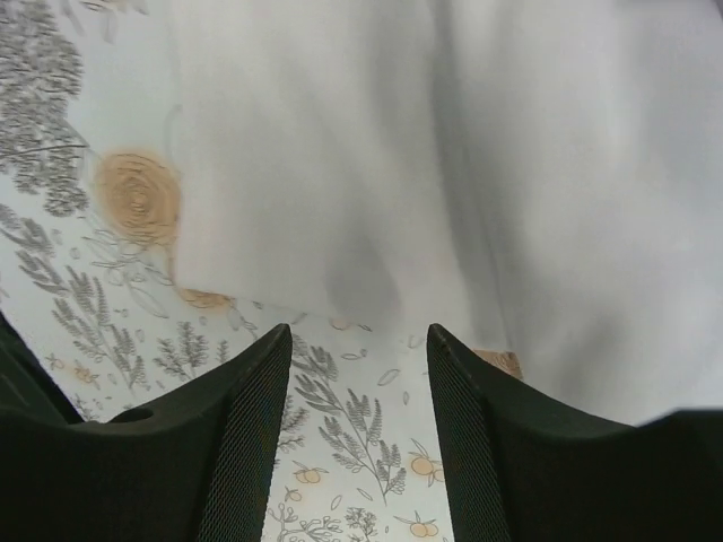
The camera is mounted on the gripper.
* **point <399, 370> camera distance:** 19.9 centimeters
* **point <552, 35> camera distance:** 13.6 centimeters
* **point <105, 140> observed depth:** 17.6 centimeters
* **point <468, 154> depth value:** 15.5 centimeters
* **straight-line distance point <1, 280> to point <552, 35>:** 26.0 centimeters
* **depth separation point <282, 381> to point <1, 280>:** 8.3 centimeters
